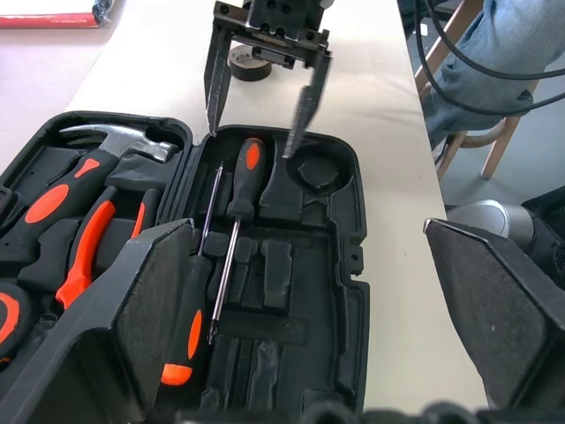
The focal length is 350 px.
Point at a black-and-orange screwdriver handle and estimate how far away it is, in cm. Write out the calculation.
Location: (248, 177)
Endpoints: (234, 176), (260, 181)
Size in pixels = sqrt((260 - 234)**2 + (181 - 176)**2) = 26 px
True size ~ 2.2 cm
Depth = focal length * true size / size in pixels = 350 * 2.2 / 26 = 29.6 cm
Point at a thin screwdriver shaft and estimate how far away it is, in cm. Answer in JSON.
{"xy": [221, 170], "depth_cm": 29.1}
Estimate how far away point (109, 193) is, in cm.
27.1
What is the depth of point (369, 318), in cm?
21.6
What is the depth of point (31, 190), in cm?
26.9
